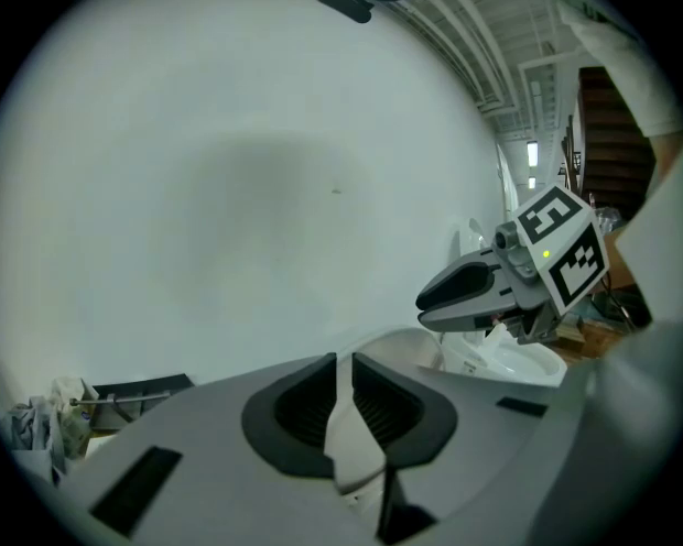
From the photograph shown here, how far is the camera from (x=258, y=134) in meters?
0.27

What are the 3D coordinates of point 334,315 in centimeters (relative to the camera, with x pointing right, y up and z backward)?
(-1.8, -10.8, -41.5)

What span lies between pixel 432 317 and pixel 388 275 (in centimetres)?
34.5

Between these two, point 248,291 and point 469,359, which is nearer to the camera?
point 248,291

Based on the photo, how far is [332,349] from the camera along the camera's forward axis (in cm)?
42.3

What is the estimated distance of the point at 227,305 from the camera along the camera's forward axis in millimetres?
287

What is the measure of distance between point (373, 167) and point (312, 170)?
0.19m

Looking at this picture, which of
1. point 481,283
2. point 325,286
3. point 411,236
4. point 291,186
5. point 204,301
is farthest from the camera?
point 411,236

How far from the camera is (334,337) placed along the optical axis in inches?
16.68

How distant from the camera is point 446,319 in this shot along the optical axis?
146 mm

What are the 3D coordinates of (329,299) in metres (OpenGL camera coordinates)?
(-0.028, -0.066, -0.402)

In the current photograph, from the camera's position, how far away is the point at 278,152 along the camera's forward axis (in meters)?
0.29

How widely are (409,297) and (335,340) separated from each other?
0.31 m

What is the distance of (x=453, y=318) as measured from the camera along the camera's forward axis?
0.462 feet

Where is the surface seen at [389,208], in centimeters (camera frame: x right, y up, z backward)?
(14.4, 19.4, -47.1)

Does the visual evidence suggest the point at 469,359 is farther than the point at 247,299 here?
Yes

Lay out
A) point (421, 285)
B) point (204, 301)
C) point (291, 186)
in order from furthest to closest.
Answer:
point (421, 285) > point (291, 186) > point (204, 301)

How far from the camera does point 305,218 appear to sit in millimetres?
346

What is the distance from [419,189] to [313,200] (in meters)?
0.42

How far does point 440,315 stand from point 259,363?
1.230ft

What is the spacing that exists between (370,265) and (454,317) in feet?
1.06

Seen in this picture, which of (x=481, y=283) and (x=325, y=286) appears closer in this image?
(x=481, y=283)

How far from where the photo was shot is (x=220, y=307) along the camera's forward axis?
0.28 meters
